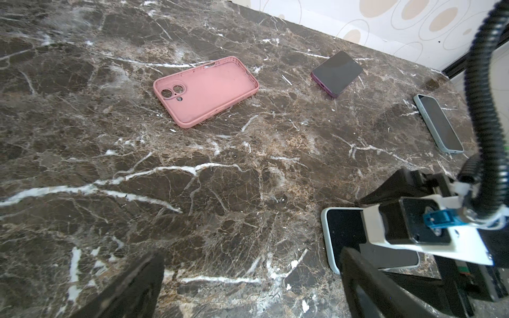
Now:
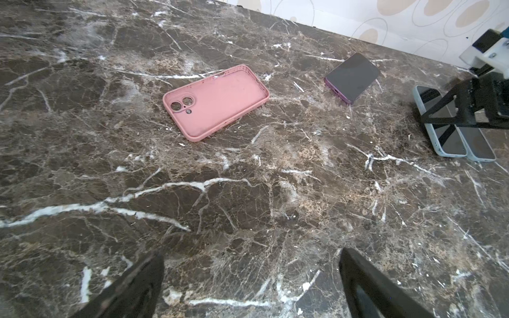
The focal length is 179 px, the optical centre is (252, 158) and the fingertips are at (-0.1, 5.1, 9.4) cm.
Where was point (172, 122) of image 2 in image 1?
[163, 108]
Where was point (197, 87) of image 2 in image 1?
[188, 76]
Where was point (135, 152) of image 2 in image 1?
[125, 136]
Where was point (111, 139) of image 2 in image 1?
[100, 123]
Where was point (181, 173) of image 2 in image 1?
[173, 158]
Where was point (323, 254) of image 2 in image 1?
[310, 234]
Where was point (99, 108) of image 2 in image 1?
[87, 92]
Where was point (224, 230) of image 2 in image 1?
[216, 212]
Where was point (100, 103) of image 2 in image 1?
[88, 87]
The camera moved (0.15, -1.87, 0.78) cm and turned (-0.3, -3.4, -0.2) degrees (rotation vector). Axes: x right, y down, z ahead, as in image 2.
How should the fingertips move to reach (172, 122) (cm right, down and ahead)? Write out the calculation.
In image 1: (163, 108)
Lens distortion: small, but non-square pixels can throw off triangulation
Depth: about 23.7 cm
Right of the camera: about -10.5 cm
Down from the camera: about -4.6 cm
Offset = (right, down, depth) - fingertips = (-10.5, -4.6, 23.7) - (-0.1, 5.1, 9.4) = (-10.4, -9.7, 14.3) cm
Would closing now pinch that exact spot? no
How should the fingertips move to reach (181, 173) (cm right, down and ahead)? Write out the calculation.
In image 1: (173, 158)
Lens distortion: small
Without the rotation = (173, 158) rotated by (0.3, 3.4, 0.2) degrees = (185, 157)
Parallax in y = 157 - 173 = -16 px
Pixels from centre = 157 - 158 = -1 px
Depth = (focal length * move down - pixels from centre * move ahead) / parallax = (179 * (-1.87) - (-1) * 0.78) / (-16) = (-334.73 - (-0.78)) / (-16) = -333.95 / (-16) = 20.9 cm
Right of the camera: about -8.2 cm
Down from the camera: about 1.6 cm
Offset = (right, down, depth) - fingertips = (-8.2, 1.6, 20.9) - (-0.1, 5.1, 9.4) = (-8.1, -3.5, 11.5) cm
Would closing now pinch that exact spot? no
